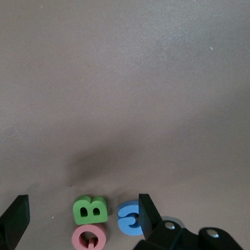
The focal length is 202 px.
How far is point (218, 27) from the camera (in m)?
0.17
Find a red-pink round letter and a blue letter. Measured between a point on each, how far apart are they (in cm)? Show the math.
Red-pink round letter: at (89, 238), depth: about 20.1 cm
Blue letter: at (128, 219), depth: about 18.8 cm
Offset across the image: about 4.5 cm
Depth offset = 20.1 - 18.8 = 1.3 cm
Straight-line distance = sqrt(offset across the image^2 + depth offset^2) = sqrt(4.5^2 + 1.3^2) = 4.7 cm
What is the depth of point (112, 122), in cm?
18.2
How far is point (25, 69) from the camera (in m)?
0.18
